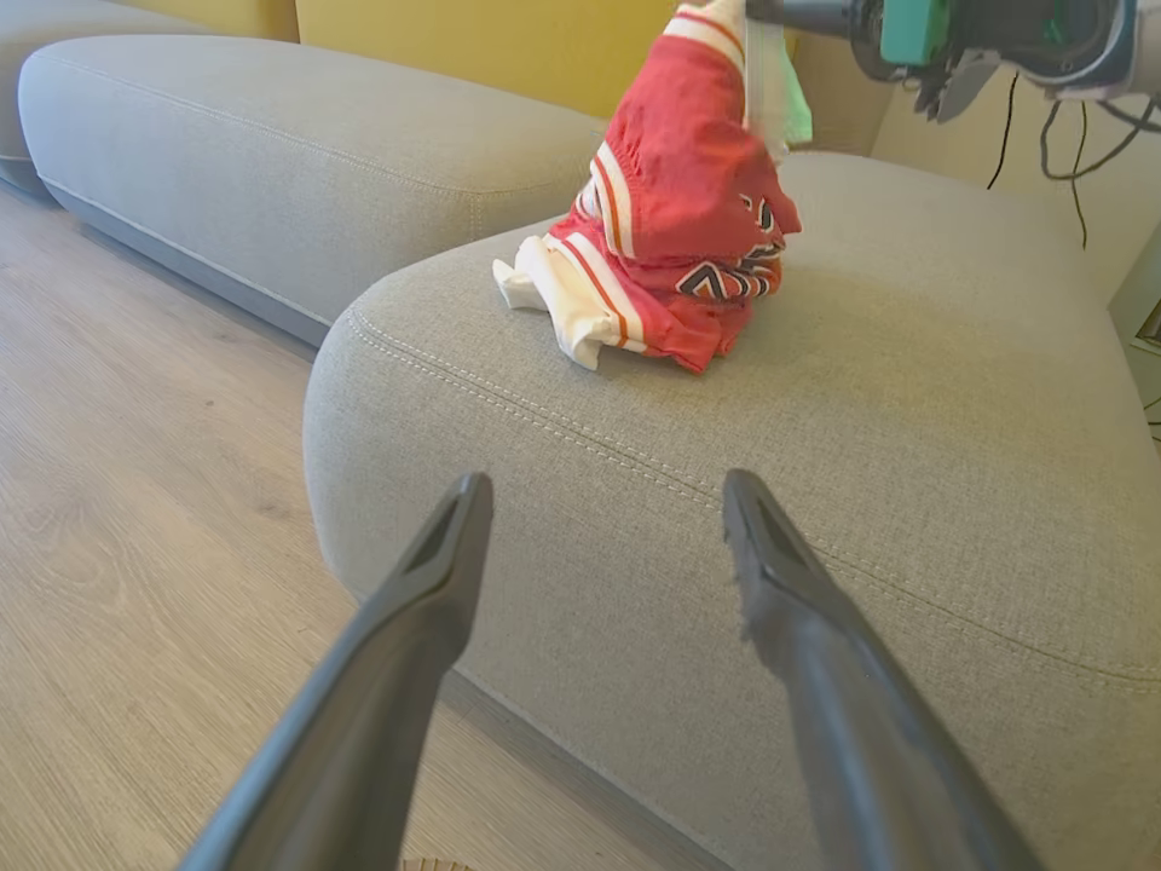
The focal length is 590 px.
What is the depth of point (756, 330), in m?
0.375
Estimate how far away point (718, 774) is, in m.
0.316
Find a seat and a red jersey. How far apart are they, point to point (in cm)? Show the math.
Seat: pixel (882, 425), depth: about 31.4 cm
Red jersey: pixel (677, 230), depth: about 30.2 cm
Offset across the image: about 14.9 cm
Depth offset = 31.4 - 30.2 = 1.2 cm
Straight-line distance = sqrt(offset across the image^2 + depth offset^2) = sqrt(14.9^2 + 1.2^2) = 14.9 cm
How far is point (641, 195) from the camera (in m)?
0.305
